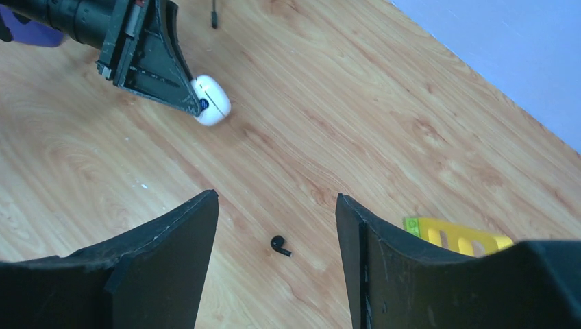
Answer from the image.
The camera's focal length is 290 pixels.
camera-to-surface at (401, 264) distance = 6 cm
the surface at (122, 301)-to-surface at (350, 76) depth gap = 39 cm
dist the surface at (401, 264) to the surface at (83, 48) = 51 cm
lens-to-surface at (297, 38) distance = 46 cm
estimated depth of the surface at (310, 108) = 43 cm
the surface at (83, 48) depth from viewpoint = 42 cm
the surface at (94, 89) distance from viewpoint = 40 cm
